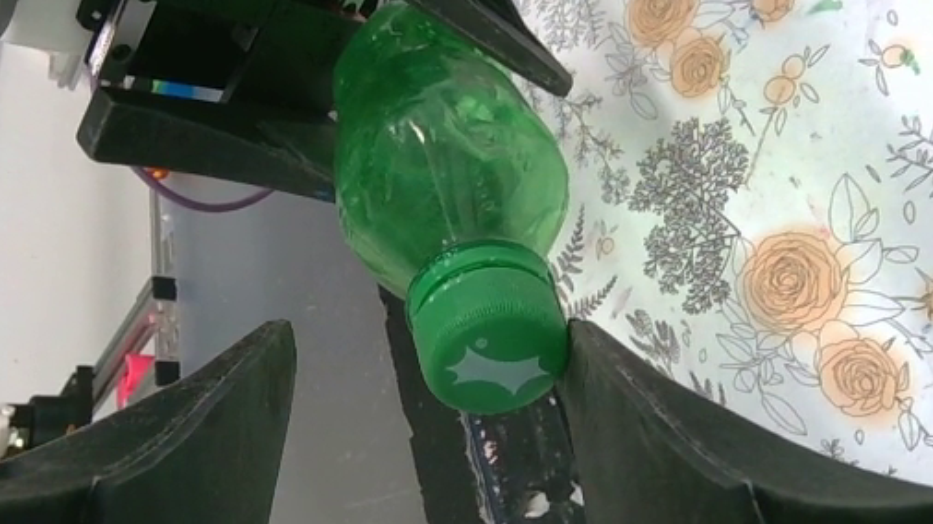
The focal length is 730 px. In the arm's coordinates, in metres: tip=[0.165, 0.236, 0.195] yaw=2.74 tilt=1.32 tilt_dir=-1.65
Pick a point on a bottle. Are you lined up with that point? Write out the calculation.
Bottle: pixel (454, 194)
Where the gripper would land if lowered straight down: (429, 333)
Offset right in the image ≈ -0.001 m
Offset up in the image ≈ 0.032 m
Image right, in the arm's axes = (cos(yaw), sin(yaw)) = (cos(2.74), sin(2.74)) = (-0.920, 0.391)
Image up, in the arm's axes = (-sin(yaw), cos(yaw)) = (-0.391, -0.920)
Move = offset right × image right + offset up × image up = -0.001 × (-0.920, 0.391) + 0.032 × (-0.391, -0.920) = (-0.012, -0.030) m
New position = tip + move = (0.165, 0.236) + (-0.012, -0.030) = (0.153, 0.206) m
Length of the move = √((-0.012)² + (-0.030)²) = 0.032 m
Lined up (within 0.02 m)? 0.032 ≥ 0.02, so no
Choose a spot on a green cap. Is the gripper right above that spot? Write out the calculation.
Green cap: pixel (482, 305)
Where the gripper would land if lowered straight down: (429, 333)
Offset right in the image ≈ 0.017 m
Offset up in the image ≈ 0.003 m
Image right, in the arm's axes = (cos(yaw), sin(yaw)) = (cos(2.74), sin(2.74)) = (-0.920, 0.391)
Image up, in the arm's axes = (-sin(yaw), cos(yaw)) = (-0.391, -0.920)
Move = offset right × image right + offset up × image up = 0.017 × (-0.920, 0.391) + 0.003 × (-0.391, -0.920) = (-0.017, 0.004) m
New position = tip + move = (0.165, 0.236) + (-0.017, 0.004) = (0.148, 0.240) m
Length of the move = √((-0.017)² + 0.004²) = 0.017 m
Lined up (within 0.02 m)? 0.017 < 0.02, so yes
